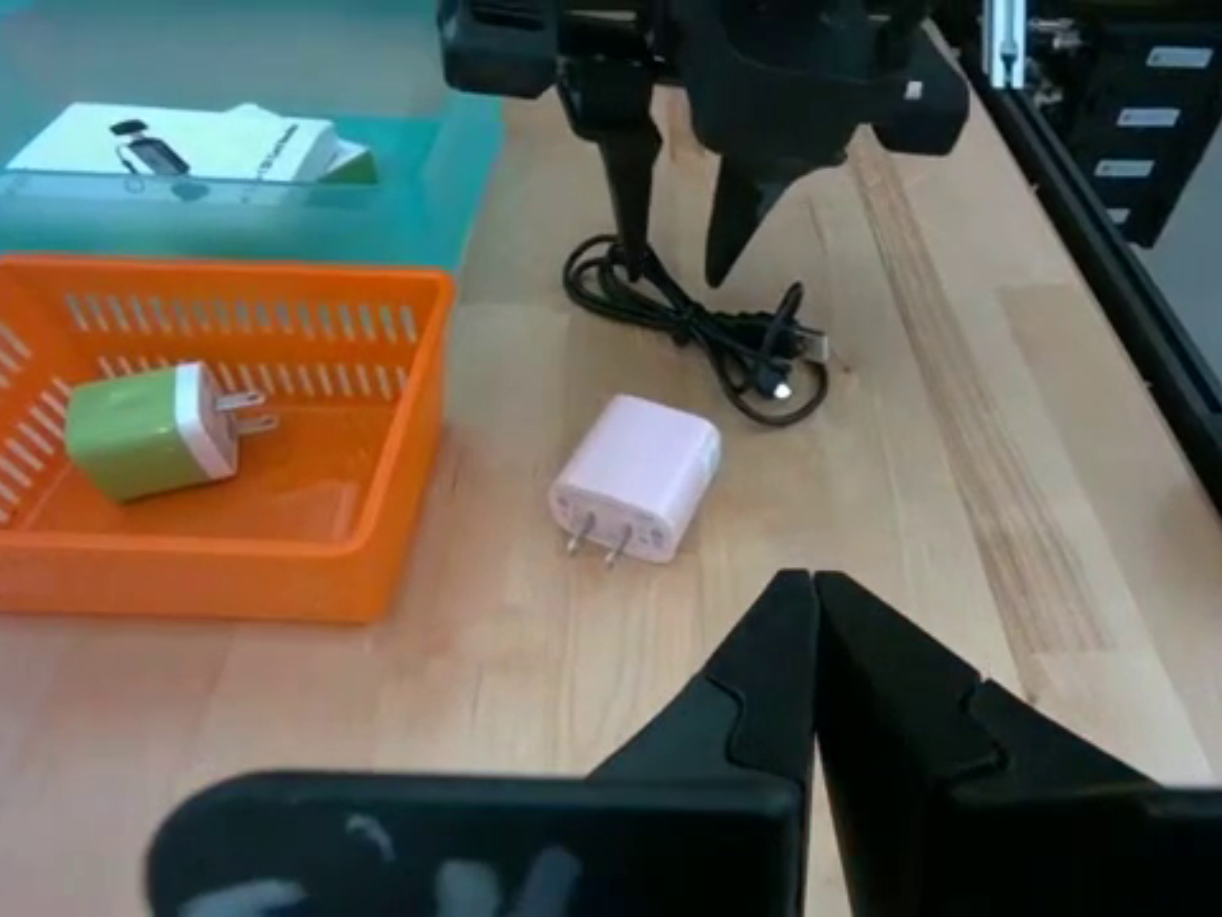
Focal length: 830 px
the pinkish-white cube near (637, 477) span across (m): 0.042
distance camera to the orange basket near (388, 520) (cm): 22.3
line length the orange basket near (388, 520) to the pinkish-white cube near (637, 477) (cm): 7.4
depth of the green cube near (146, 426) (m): 0.251
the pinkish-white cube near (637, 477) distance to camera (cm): 25.6
